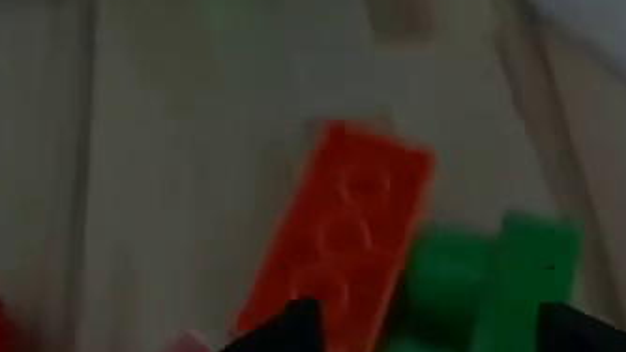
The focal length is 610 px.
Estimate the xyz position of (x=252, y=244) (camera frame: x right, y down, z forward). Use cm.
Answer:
(-1.6, 1.9, 17.0)

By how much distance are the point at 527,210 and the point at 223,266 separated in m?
0.09

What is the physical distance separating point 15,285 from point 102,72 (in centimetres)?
7.3

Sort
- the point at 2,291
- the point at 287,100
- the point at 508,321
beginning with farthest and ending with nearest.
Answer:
1. the point at 287,100
2. the point at 2,291
3. the point at 508,321

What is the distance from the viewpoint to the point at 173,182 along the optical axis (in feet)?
0.59

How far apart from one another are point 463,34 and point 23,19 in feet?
0.48

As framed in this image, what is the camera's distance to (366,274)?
0.470 ft

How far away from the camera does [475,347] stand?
125 mm

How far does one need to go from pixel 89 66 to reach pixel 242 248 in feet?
0.27

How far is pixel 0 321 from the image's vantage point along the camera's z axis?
5.71 inches

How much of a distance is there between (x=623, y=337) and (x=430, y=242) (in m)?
0.07

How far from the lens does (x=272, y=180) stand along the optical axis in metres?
0.18

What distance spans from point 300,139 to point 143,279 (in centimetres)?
6.2

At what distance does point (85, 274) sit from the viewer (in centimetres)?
16.6

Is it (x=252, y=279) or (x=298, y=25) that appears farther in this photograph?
(x=298, y=25)

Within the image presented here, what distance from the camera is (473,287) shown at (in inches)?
5.37

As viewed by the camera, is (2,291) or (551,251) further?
(2,291)

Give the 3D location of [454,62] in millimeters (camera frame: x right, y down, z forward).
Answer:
(48, -38, 204)

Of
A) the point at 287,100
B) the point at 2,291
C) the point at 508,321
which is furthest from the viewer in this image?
the point at 287,100

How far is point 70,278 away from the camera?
0.17m

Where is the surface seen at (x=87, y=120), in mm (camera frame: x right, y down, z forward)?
(-68, -16, 193)

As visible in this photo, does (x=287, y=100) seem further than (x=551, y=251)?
Yes

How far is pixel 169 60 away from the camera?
0.671 feet
